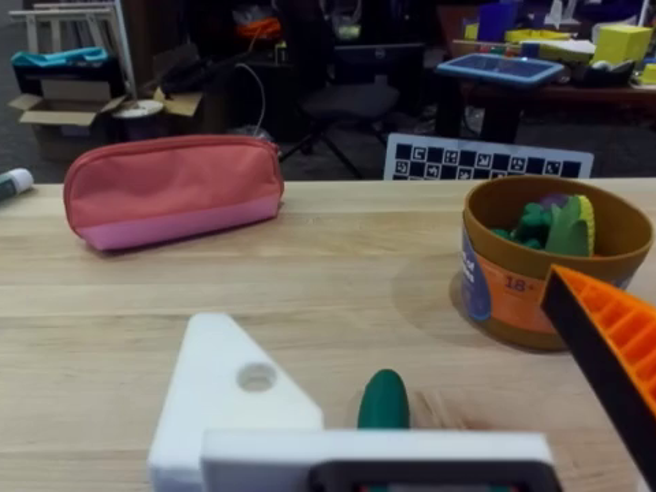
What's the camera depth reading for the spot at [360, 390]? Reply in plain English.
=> Looks like 1.2 feet.
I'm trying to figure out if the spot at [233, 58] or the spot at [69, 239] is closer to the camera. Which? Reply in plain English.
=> The spot at [69, 239] is the nearer one.
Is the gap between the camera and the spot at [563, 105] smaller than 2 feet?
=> No
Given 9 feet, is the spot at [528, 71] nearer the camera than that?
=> Yes
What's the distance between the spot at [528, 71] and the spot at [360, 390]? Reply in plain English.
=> Looks like 4.5 feet.
